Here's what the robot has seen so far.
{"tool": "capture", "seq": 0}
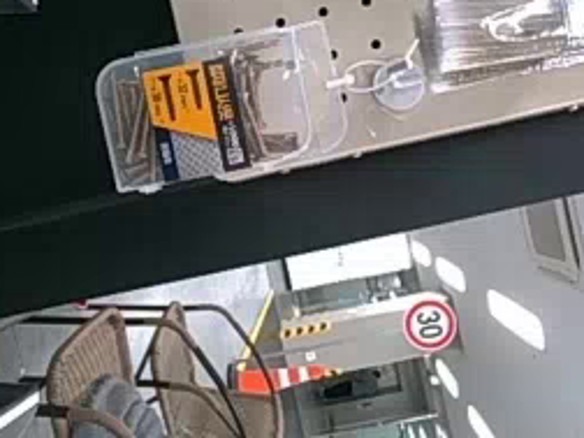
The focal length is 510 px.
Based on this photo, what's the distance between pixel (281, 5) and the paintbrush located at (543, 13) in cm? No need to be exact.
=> 17 cm
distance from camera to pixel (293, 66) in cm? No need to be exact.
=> 25 cm
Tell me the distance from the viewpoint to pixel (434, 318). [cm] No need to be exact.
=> 502 cm
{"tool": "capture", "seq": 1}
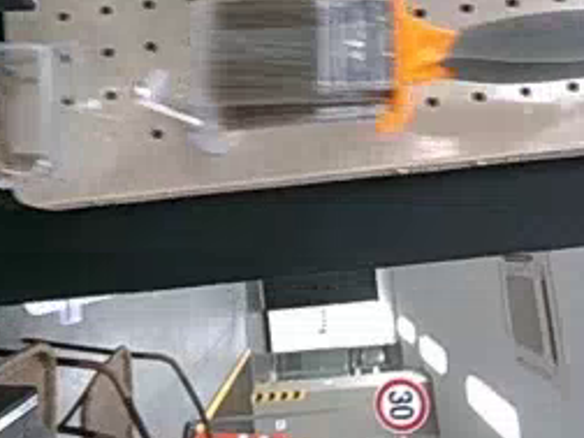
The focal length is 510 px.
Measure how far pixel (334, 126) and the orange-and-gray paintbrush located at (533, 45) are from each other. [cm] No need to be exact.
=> 12 cm
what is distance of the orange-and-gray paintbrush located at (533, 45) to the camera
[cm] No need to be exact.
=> 22 cm
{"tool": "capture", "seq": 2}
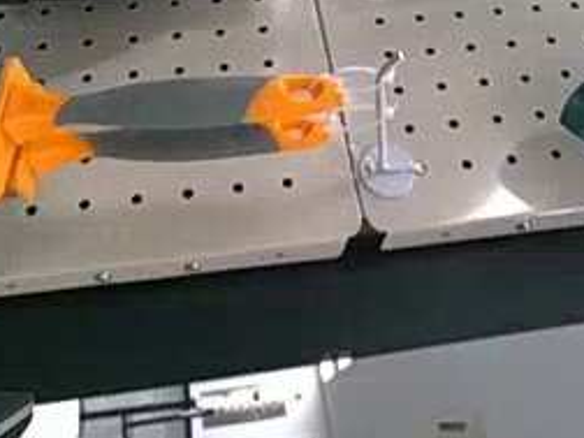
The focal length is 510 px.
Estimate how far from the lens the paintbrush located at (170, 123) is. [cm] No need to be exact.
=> 21 cm
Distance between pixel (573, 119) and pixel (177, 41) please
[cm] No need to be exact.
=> 25 cm
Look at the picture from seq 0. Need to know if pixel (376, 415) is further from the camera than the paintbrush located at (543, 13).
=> yep
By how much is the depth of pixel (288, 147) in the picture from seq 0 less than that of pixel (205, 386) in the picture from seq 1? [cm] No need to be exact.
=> 457 cm
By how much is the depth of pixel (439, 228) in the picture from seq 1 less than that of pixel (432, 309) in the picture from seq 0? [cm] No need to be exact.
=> 467 cm
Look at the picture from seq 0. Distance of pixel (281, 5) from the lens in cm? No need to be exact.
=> 33 cm
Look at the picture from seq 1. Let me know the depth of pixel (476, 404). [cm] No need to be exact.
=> 436 cm
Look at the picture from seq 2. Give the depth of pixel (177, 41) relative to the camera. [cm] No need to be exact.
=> 33 cm
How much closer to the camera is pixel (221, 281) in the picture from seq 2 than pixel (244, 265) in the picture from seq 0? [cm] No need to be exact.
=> 8 cm
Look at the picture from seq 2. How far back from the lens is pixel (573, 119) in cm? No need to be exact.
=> 28 cm
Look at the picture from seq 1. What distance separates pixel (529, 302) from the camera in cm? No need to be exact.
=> 362 cm
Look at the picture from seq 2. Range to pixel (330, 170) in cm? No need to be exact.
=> 30 cm
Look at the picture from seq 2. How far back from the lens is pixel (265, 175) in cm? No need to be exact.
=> 30 cm
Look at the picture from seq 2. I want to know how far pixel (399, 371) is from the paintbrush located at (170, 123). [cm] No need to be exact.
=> 19 cm
